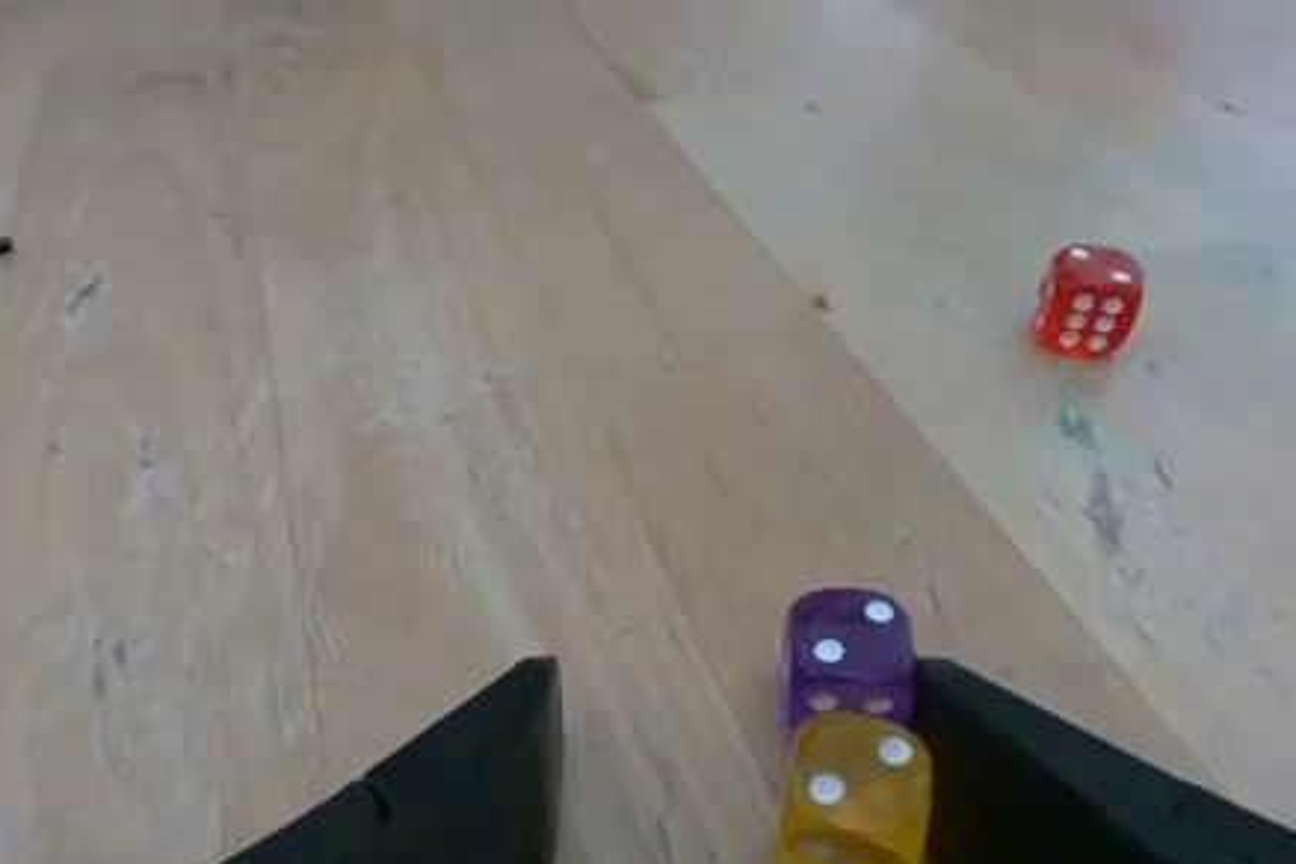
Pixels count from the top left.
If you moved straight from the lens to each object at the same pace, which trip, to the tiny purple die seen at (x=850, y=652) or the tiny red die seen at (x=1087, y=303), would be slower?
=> The tiny red die.
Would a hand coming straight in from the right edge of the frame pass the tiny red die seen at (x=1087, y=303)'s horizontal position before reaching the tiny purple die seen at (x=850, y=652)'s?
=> Yes.
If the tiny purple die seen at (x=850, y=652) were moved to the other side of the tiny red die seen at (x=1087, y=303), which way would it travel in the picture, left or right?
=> Right.
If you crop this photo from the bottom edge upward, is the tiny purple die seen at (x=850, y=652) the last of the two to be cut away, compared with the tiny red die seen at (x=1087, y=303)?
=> No.
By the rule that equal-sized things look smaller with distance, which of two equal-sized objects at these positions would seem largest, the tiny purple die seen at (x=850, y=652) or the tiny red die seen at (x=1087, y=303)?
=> The tiny purple die.
